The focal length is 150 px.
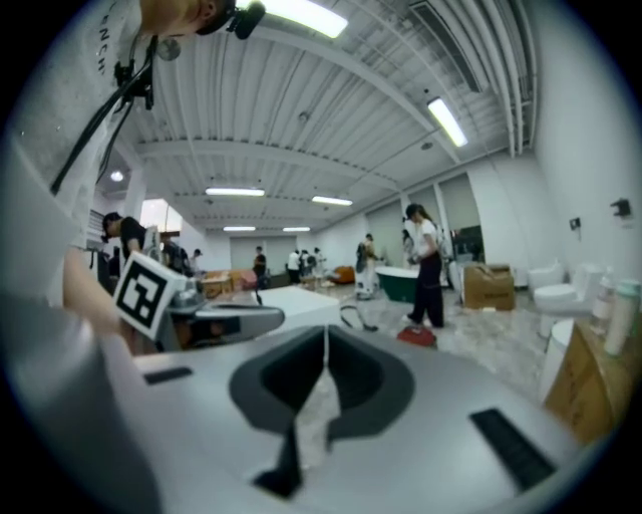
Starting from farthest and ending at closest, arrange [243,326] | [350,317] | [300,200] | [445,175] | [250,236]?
[250,236] > [300,200] > [445,175] > [350,317] > [243,326]

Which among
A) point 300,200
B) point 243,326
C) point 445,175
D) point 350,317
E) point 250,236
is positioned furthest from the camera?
point 250,236

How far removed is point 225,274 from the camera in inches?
156.52

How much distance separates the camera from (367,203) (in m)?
4.864

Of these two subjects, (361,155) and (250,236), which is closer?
(361,155)

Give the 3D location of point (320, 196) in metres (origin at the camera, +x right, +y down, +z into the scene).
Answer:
(-0.130, -1.435, 3.697)

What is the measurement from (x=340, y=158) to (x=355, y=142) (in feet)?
1.607

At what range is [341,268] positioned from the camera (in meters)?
6.096

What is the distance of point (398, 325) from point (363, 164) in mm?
3091

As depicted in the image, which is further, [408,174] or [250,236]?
[250,236]

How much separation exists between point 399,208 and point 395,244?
1.091 meters

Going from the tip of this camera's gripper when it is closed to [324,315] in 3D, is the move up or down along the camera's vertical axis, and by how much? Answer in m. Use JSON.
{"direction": "down", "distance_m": 0.557}

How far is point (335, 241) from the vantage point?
265.72 inches

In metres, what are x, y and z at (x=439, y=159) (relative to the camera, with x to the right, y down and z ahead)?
(2.507, -2.056, 2.528)

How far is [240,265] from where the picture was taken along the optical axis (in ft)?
18.268

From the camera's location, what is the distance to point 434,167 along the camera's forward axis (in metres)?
2.856

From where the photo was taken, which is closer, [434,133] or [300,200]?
[434,133]

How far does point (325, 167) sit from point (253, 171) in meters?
1.485

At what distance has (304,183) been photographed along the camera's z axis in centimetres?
349.8

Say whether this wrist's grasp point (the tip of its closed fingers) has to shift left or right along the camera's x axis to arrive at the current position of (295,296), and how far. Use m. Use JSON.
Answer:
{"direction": "left", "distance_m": 0.385}

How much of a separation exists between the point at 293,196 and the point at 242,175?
1596 millimetres

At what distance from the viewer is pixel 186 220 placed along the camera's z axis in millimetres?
3845

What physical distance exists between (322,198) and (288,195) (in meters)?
1.019

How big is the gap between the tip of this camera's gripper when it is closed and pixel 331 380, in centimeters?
133.7

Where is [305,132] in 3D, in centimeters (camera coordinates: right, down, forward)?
(-30.6, -183.0, 192.3)

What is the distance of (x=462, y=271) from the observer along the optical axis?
6.108 feet

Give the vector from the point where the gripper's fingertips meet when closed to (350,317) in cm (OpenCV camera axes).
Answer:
(42.7, 104.2, 229.9)
